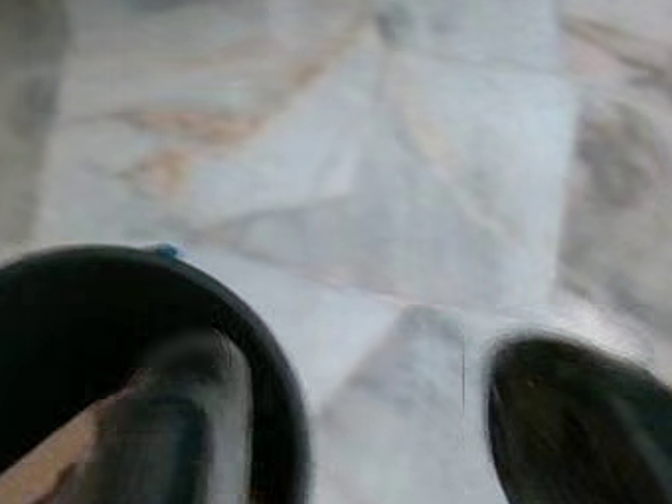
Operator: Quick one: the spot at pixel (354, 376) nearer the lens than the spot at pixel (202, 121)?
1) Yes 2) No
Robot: 1
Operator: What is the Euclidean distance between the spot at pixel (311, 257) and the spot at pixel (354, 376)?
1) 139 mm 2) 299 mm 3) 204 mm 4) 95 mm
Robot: 1
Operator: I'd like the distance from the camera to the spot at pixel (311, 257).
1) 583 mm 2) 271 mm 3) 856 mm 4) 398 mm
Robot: 3
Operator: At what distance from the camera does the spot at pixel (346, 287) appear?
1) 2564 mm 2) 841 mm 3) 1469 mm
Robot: 2
